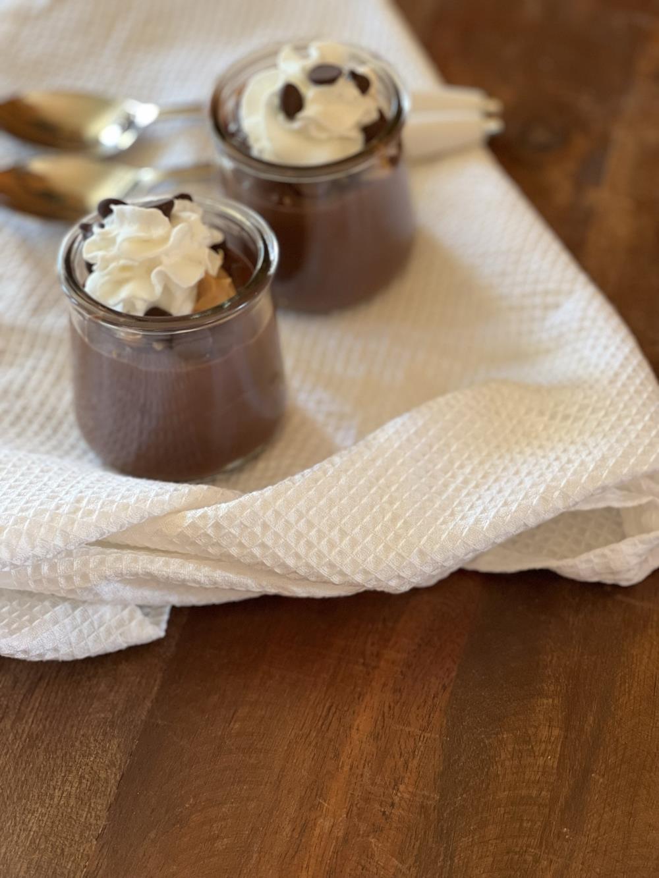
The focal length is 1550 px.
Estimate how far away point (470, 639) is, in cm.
49.4
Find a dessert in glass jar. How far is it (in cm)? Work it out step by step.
Location: (172, 334)
Edges: (162, 199), (188, 479)
Size in pixels = √((188 - 162)² + (479 - 199)²) = 281 px
Actual size ≈ 9.2 cm
Depth = focal length × actual size / size in pixels = 1550 × 9.2 / 281 = 50.7 cm
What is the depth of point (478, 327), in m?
0.581
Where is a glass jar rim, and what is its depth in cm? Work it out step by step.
Location: (184, 319)
Edges: (66, 293), (279, 253)
Size in pixels = √((279 - 66)² + (293 - 253)²) = 217 px
Actual size ≈ 7.0 cm
Depth = focal length × actual size / size in pixels = 1550 × 7.0 / 217 = 50.0 cm
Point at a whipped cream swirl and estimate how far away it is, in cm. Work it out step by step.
Location: (310, 106)
Edges: (244, 131), (376, 80)
Size in pixels = √((376 - 244)² + (131 - 80)²) = 142 px
Actual size ≈ 5.1 cm
Depth = focal length × actual size / size in pixels = 1550 × 5.1 / 142 = 55.7 cm
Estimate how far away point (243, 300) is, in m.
0.498
